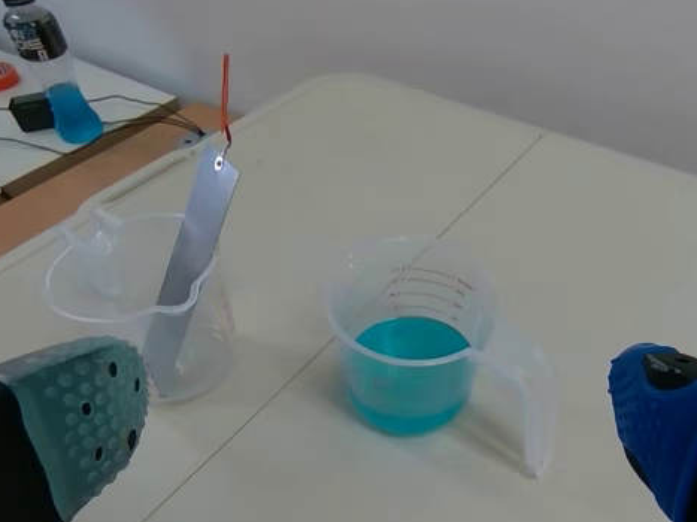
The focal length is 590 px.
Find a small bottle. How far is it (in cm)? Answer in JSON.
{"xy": [33, 29], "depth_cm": 81.7}
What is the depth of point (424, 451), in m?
0.343
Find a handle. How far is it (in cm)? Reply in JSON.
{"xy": [511, 357], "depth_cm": 29.4}
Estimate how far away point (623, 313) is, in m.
0.419
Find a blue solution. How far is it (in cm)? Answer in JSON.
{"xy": [76, 121], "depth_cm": 93.4}
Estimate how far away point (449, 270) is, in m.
0.343
